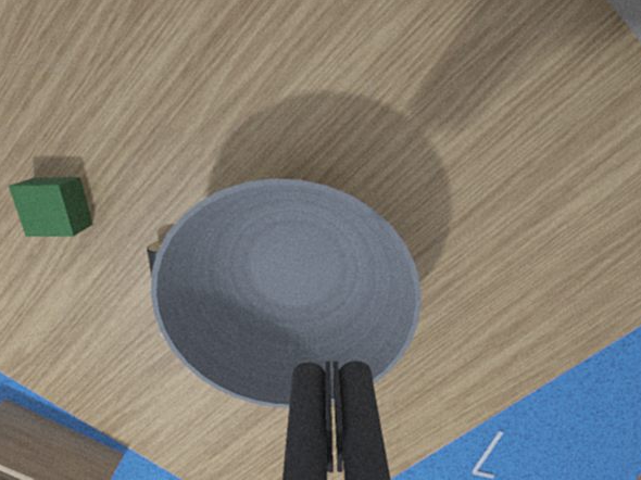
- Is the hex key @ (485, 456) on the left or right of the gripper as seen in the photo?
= right
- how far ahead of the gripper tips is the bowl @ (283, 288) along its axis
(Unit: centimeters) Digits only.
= 11.0
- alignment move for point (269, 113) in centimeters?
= 3.2 left, then 8.3 up
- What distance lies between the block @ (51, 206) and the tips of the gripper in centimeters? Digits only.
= 18.9
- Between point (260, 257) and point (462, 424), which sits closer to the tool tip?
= point (260, 257)
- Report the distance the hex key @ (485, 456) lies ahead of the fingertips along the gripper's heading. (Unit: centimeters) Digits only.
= 10.8
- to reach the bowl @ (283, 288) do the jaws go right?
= No.
